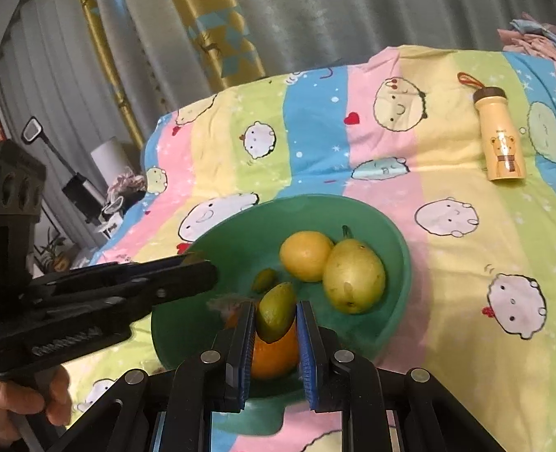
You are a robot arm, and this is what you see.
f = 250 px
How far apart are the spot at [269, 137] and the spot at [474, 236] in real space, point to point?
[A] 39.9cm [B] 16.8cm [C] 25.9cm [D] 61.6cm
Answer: [A]
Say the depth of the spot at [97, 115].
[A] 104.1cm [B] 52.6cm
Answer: [A]
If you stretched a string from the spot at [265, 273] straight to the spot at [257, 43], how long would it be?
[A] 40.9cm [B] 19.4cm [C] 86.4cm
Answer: [C]
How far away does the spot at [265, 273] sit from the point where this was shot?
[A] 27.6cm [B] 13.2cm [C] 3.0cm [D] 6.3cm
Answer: [A]
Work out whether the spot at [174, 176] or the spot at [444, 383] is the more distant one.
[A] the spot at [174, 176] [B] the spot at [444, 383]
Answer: [A]
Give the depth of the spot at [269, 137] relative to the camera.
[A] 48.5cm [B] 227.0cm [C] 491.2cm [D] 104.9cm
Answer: [A]
